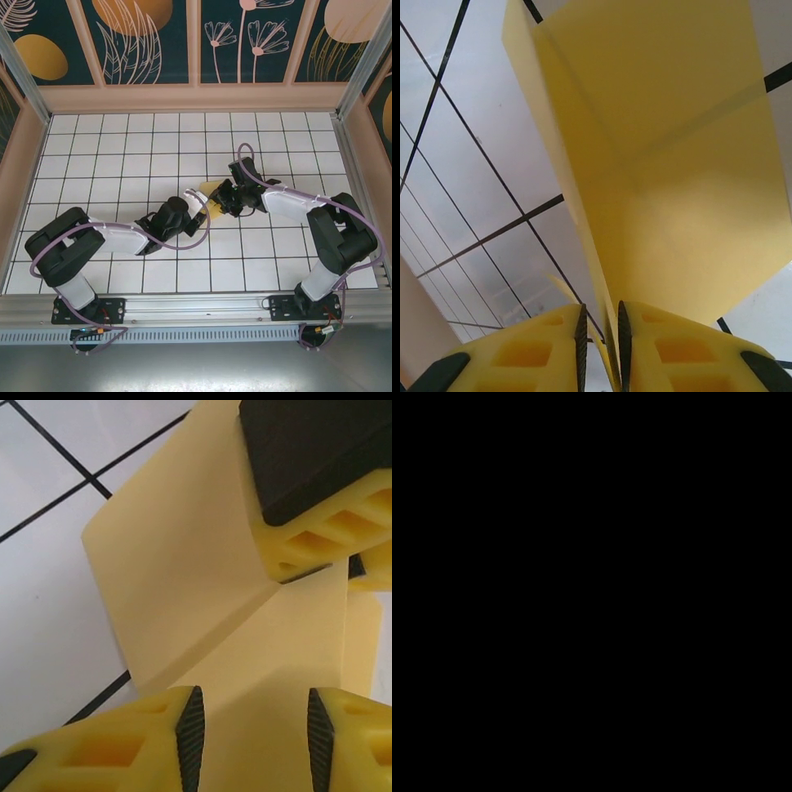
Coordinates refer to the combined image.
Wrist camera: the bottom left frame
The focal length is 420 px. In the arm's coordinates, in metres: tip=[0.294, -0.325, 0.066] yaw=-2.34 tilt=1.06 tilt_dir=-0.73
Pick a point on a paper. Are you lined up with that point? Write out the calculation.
Paper: pixel (188, 542)
Where the gripper would land if lowered vertically: (264, 745)
Offset right in the picture: about -0.032 m
Offset up in the picture: about 0.085 m
Picture right, in the arm's axes = (cos(yaw), sin(yaw)) = (cos(-2.34), sin(-2.34)) = (-0.696, -0.718)
Picture up, in the arm's axes = (-sin(yaw), cos(yaw)) = (0.718, -0.696)
Move = offset right * picture right + offset up * picture up = -0.032 * (-0.696, -0.718) + 0.085 * (0.718, -0.696) = (0.083, -0.036) m
Goal = tip + move = (0.294, -0.325) + (0.083, -0.036) = (0.377, -0.361) m
Distance to move = sqrt(0.083^2 + (-0.036)^2) = 0.090 m
Lined up (within 0.02 m)? 0.090 >= 0.02, so no
